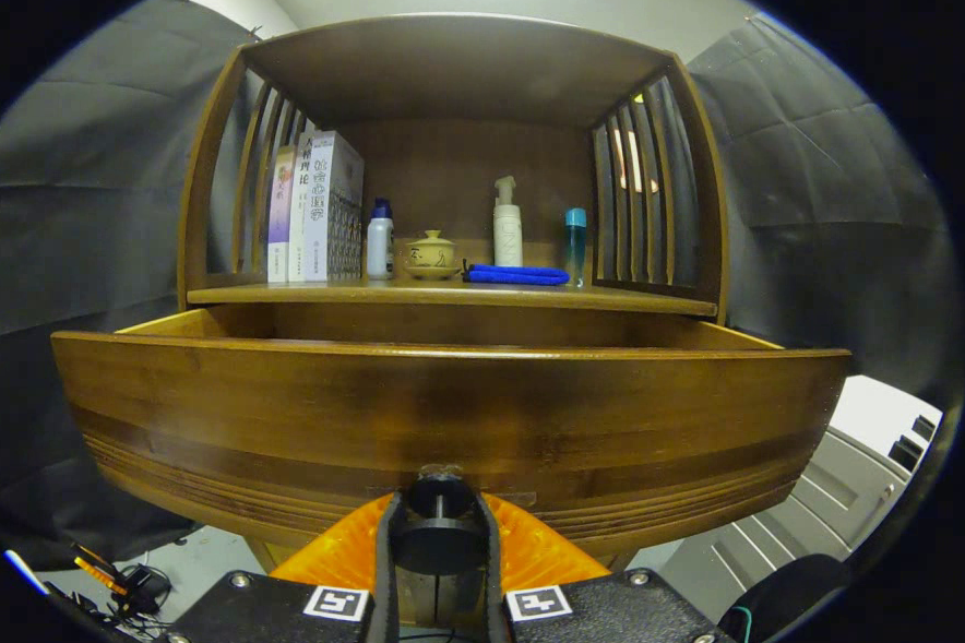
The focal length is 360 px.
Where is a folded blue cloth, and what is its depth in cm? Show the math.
Location: (516, 274)
Edges: (465, 274), (568, 279)
Apparent size = √((568 − 465)² + (279 − 274)²) = 103 px
True size ≈ 13.9 cm
Distance from the camera = focal length × true size ÷ apparent size = 360 × 13.9 ÷ 103 = 48.6 cm
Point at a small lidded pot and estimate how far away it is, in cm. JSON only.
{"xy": [431, 254], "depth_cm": 50.0}
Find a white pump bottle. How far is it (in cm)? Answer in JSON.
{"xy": [505, 223], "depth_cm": 51.7}
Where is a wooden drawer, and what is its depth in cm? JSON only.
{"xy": [447, 411], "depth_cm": 14.0}
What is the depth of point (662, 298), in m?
0.304
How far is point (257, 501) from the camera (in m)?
0.157
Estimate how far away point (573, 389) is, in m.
0.135
